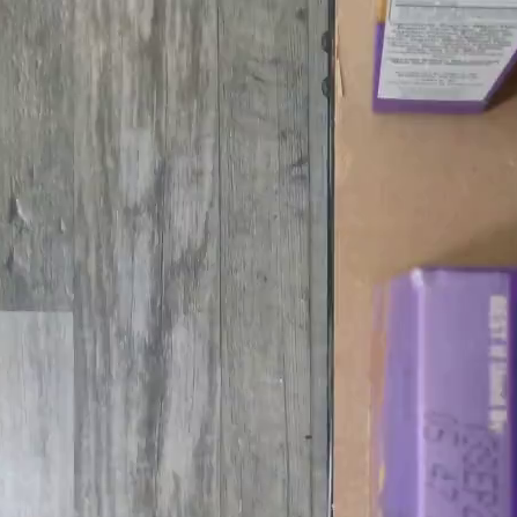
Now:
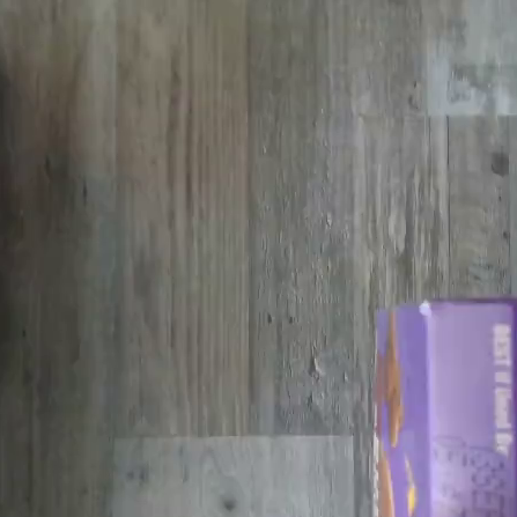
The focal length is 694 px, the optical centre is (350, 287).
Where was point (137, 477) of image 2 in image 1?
out of view
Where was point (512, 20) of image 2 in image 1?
out of view
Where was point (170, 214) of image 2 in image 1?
out of view
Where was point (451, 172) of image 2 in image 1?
out of view
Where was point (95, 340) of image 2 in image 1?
out of view
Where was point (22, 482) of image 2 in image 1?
out of view
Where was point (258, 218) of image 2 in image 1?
out of view
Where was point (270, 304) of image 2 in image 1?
out of view
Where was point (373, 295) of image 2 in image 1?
[103, 104]
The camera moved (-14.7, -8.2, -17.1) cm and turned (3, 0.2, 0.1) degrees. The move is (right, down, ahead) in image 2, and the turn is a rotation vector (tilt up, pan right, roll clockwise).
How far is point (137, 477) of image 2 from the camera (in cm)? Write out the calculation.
Same point in image 1: out of view, so can't triangulate
Depth by eye ≈ 53.5 cm
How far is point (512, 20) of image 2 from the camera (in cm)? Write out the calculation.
Same point in image 1: out of view, so can't triangulate
Depth by eye ≈ 54.9 cm
